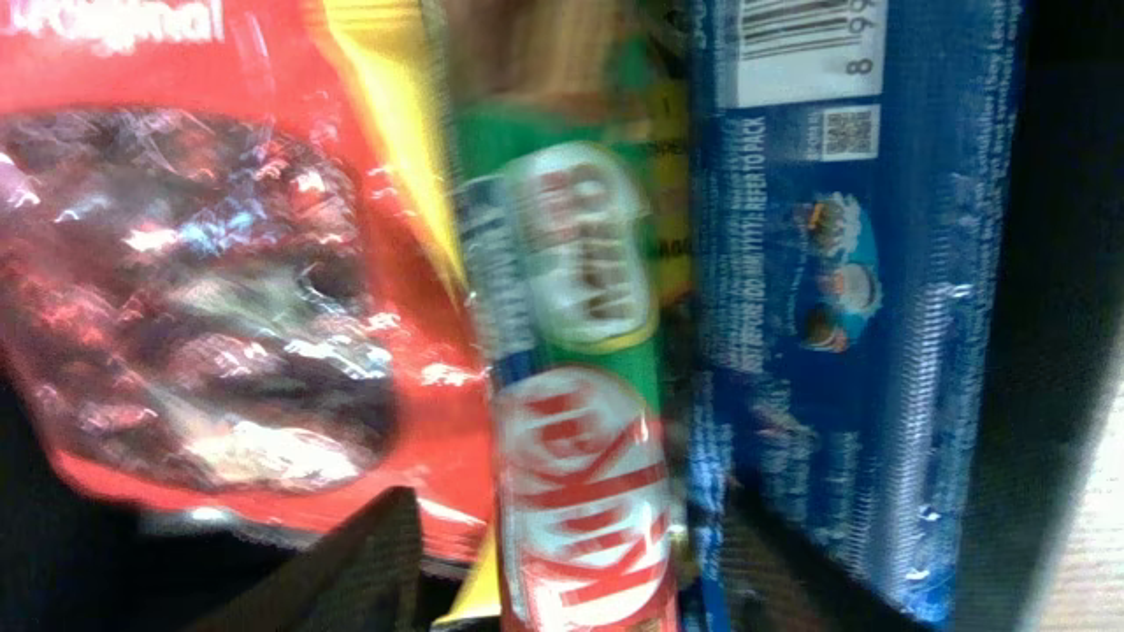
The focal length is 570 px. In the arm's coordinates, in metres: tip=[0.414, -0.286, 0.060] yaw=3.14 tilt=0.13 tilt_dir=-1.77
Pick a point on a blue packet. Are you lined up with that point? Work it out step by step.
Blue packet: pixel (856, 90)
Going straight down, the gripper lands at: (559, 519)
Gap right in the picture ~ 0.033 m
Gap up in the picture ~ 0.066 m
Picture right, in the arm's axes = (cos(yaw), sin(yaw)) = (cos(3.14), sin(3.14)) = (-1.000, 0.002)
Picture up, in the arm's axes = (-sin(yaw), cos(yaw)) = (-0.002, -1.000)
Move = gap right * picture right + gap up * picture up = 0.033 * (-1.000, 0.002) + 0.066 * (-0.002, -1.000) = (-0.033, -0.066) m
Goal = tip + move = (0.414, -0.286) + (-0.033, -0.066) = (0.381, -0.352) m
Length of the move = sqrt((-0.033)**2 + (-0.066)**2) = 0.074 m
Lined up (within 0.02 m)? 0.074 >= 0.02, so no
